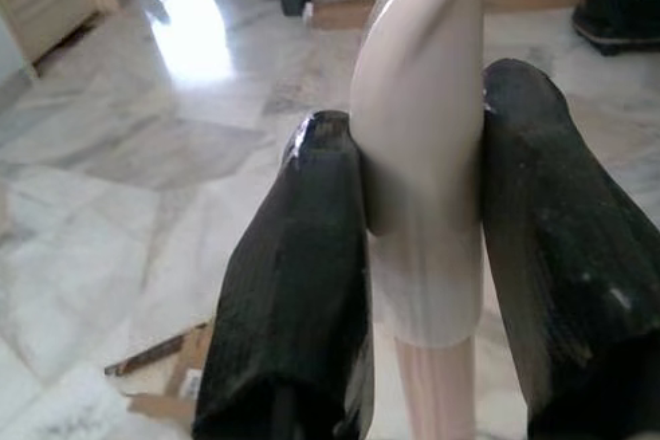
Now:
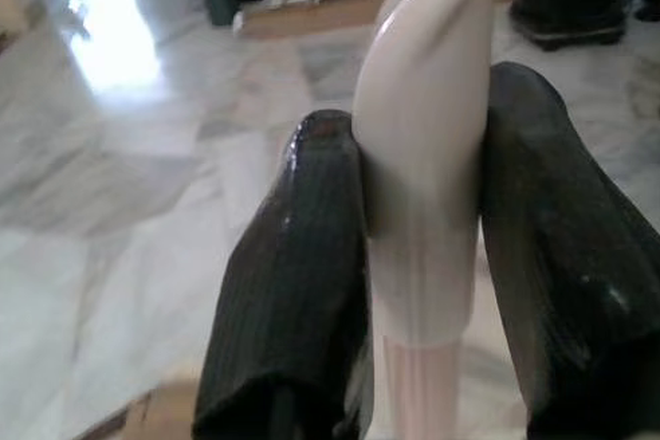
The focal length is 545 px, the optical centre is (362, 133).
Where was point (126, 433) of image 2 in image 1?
[182, 356]
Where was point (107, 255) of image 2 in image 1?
[176, 207]
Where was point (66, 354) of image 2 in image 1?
[135, 286]
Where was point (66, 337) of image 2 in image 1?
[136, 272]
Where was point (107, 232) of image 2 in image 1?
[177, 188]
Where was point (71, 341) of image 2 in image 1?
[140, 275]
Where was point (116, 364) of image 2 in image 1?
[177, 298]
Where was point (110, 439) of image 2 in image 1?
[168, 358]
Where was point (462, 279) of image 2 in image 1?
on the gripper
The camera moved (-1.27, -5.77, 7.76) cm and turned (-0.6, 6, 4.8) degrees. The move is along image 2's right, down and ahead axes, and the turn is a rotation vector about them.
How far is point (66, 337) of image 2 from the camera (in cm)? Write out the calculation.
Match in image 1: (136, 272)
Lens distortion: small
Corrected for the turn = (136, 272) rotated by (0.6, -6, -4.8) degrees = (80, 294)
Disparity in y = 294 − 337 = -43 px
Pixels from centre = 294 − 133 = 161 px
Depth = (focal length × move down − pixels from centre × move ahead) / disparity = (545 × (-5.77) − 161 × 7.76) / (-43) = (-3144.65 − 1249.36) / (-43) = -4394.01 / (-43) = 102.2 cm
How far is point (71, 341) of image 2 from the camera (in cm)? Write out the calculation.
Match in image 1: (140, 275)
Lens distortion: small
Corrected for the turn = (140, 275) rotated by (0.6, -6, -4.8) degrees = (84, 297)
Disparity in y = 297 − 341 = -44 px
Pixels from centre = 297 − 133 = 164 px
Depth = (focal length × move down − pixels from centre × move ahead) / disparity = (545 × (-5.77) − 164 × 7.76) / (-44) = (-3144.65 − 1272.64) / (-44) = -4417.29 / (-44) = 100.4 cm
